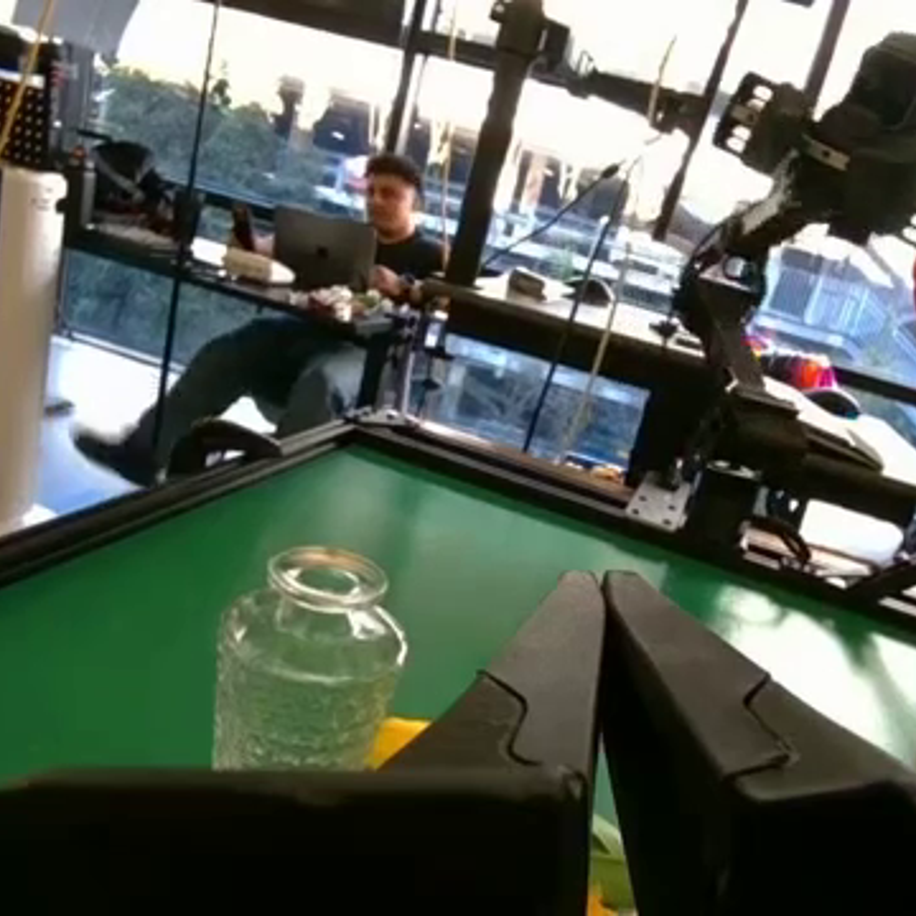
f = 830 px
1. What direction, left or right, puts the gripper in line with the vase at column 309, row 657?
left
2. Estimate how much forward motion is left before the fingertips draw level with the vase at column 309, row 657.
Approx. 18.1 cm.
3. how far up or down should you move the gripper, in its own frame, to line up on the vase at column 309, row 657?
Down 12.5 cm.
